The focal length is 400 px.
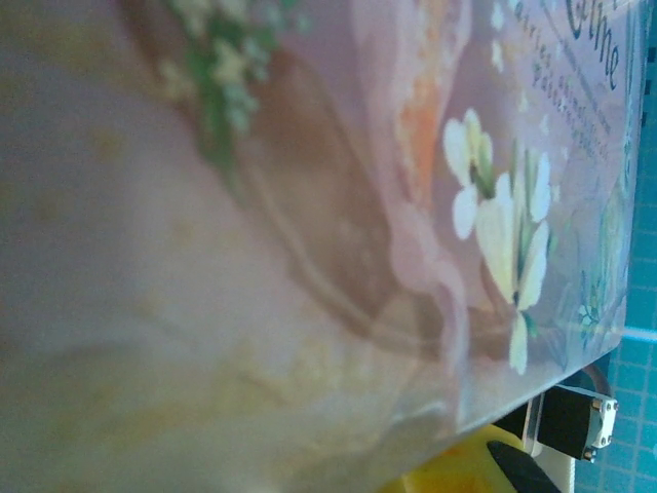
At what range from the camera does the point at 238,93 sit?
0.04 meters

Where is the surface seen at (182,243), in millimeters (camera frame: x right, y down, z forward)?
(-14, 0, 38)

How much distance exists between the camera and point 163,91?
0.04 metres

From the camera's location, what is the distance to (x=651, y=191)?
53.4 cm

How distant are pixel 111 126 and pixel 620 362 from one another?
2.181ft

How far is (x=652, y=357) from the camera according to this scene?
0.51 meters

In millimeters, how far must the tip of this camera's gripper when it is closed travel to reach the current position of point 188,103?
74

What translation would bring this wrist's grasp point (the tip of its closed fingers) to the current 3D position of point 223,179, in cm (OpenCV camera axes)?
(-1.2, -4.1, -5.3)

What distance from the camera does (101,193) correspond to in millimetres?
34

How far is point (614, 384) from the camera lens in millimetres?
531

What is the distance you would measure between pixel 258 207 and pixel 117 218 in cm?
1.4

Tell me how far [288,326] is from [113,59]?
31 mm

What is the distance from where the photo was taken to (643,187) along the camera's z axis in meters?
0.54

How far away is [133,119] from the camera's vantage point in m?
0.04

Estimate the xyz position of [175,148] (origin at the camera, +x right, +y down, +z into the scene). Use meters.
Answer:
(-0.014, -0.009, 0.037)

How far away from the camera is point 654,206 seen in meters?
0.53

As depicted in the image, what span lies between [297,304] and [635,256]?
0.65 meters

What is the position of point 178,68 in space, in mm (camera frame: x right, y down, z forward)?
(-14, -17, 37)
